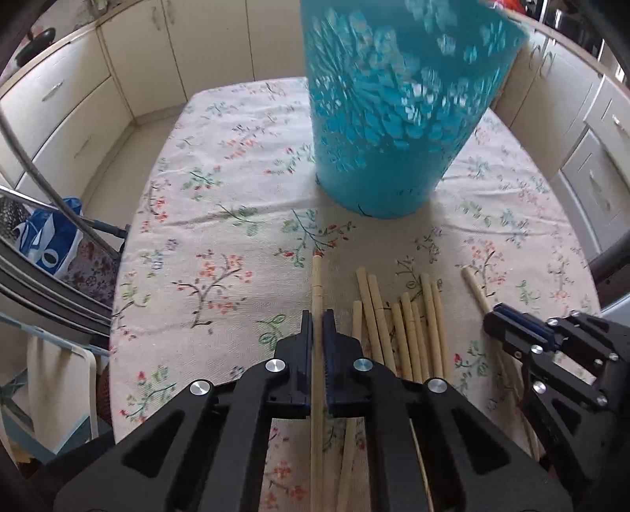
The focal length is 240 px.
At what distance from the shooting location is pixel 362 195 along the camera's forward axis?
15.9cm

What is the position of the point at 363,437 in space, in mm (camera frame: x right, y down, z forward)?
(28, 102, 107)

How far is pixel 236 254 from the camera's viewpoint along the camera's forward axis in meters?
0.16

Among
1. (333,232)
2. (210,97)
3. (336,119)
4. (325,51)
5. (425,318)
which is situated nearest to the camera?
(325,51)

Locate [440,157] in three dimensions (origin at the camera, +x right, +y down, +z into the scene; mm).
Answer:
(73, -57, 118)

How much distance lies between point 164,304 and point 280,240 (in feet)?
0.30

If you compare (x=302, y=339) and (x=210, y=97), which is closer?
(x=302, y=339)

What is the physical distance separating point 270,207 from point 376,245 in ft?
0.27

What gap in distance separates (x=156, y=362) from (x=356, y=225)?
0.17 metres

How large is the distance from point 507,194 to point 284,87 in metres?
0.31

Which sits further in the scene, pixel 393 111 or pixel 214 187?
pixel 214 187

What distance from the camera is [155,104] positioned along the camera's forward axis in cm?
90.7

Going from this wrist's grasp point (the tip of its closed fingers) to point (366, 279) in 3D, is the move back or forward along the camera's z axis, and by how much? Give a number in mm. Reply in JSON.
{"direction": "forward", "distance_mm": 22}

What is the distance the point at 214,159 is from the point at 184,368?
0.586ft

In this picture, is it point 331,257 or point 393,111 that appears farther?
point 331,257

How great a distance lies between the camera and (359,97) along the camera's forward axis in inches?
3.76

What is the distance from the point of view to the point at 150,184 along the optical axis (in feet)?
0.61

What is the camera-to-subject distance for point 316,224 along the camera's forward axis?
0.563ft

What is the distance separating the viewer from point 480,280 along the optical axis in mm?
154

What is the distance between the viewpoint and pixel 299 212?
17.6cm

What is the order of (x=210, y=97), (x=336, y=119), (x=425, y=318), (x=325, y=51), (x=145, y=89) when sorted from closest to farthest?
(x=325, y=51) → (x=336, y=119) → (x=425, y=318) → (x=210, y=97) → (x=145, y=89)

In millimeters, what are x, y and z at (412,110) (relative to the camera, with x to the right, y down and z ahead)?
(45, -66, 89)

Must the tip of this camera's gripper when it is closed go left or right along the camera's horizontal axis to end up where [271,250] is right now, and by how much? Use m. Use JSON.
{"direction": "left", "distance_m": 0.028}

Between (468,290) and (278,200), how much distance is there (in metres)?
0.16

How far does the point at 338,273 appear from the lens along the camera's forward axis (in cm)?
15.5

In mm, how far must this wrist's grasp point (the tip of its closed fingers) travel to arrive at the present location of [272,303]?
29

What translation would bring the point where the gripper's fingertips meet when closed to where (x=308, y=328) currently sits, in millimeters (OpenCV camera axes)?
(-2, -3, -27)
